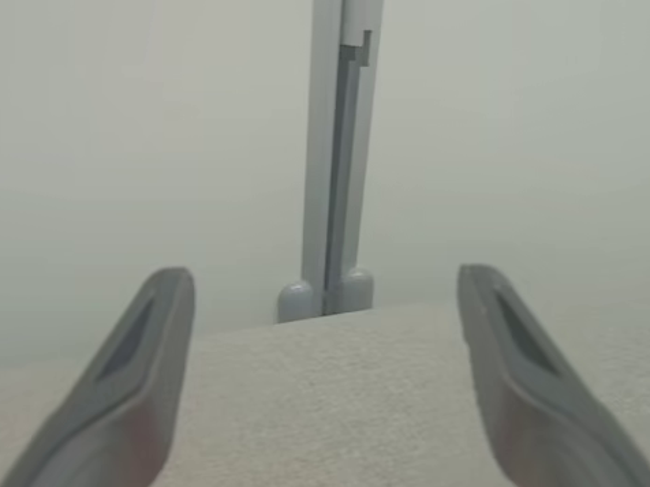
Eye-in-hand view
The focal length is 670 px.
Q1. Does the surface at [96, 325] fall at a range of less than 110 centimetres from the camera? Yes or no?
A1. yes

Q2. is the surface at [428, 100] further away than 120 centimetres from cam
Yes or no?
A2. no

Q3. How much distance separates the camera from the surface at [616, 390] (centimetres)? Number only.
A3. 35.9

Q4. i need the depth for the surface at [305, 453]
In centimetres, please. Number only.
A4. 30.5

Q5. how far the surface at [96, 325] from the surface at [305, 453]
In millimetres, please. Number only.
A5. 406

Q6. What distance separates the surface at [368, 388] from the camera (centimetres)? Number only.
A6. 35.5

